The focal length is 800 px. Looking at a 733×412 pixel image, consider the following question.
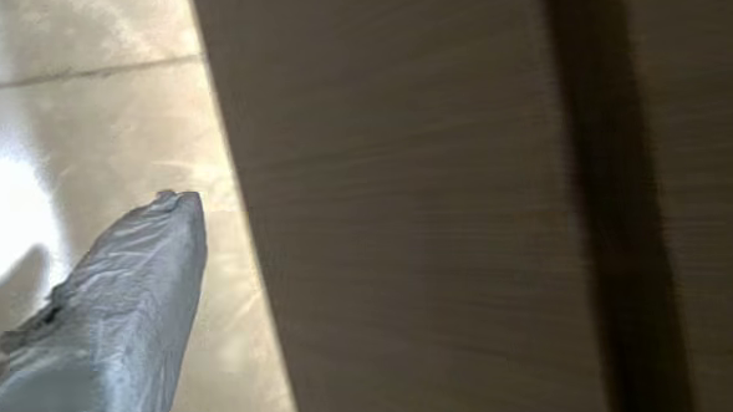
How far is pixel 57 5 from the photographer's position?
23.99 inches

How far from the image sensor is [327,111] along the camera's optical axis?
1.141 feet

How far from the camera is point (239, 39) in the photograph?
1.349 feet

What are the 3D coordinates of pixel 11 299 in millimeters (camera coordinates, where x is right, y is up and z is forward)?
(-253, -68, 585)

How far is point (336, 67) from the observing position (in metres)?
0.33

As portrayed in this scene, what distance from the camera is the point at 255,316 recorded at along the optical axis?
0.67 metres

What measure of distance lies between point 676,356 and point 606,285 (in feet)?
0.09

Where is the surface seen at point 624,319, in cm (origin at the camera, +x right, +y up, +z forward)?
(7.4, -3.3, 22.6)

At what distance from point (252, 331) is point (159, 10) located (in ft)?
0.87

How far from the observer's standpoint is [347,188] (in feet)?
1.14

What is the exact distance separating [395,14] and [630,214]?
118 millimetres

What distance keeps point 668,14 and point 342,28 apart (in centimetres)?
15.7

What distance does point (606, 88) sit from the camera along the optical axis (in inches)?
8.36

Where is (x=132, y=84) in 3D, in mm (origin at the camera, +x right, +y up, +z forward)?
(-177, 92, 632)

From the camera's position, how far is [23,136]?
0.59m

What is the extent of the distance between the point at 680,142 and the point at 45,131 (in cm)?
51.2

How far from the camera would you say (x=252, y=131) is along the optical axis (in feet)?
1.39

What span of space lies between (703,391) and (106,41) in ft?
1.75
